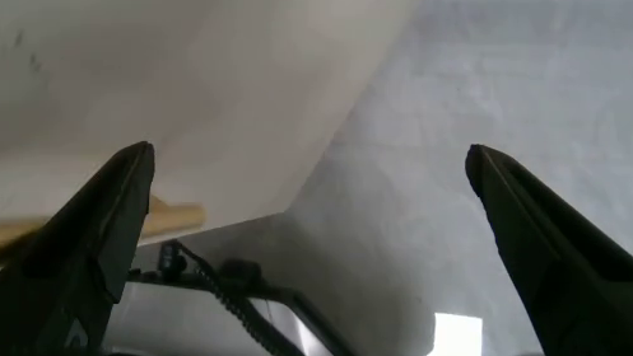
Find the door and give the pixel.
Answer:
[133,40]

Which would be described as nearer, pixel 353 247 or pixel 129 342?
pixel 129 342

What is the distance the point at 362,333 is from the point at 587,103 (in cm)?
53.6

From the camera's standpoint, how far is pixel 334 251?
0.75 m

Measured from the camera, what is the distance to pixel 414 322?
73.3 cm

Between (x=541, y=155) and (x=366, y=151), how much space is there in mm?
286

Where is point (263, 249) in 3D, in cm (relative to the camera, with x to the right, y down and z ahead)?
(-9.9, 13.2, 76.2)

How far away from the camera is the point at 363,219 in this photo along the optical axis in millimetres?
744

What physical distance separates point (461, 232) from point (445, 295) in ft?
0.36

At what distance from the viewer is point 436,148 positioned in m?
0.73

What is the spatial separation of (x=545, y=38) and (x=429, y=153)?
0.27 metres

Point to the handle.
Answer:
(17, 234)

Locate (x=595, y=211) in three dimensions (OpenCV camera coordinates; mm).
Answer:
(446, 54, 704)

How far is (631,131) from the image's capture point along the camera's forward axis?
2.291ft

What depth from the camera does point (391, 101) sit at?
74.1 cm

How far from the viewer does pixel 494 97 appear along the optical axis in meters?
0.72

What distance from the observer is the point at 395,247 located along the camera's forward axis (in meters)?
0.74

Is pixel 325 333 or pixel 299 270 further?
pixel 299 270

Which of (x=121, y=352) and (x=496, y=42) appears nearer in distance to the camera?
(x=121, y=352)
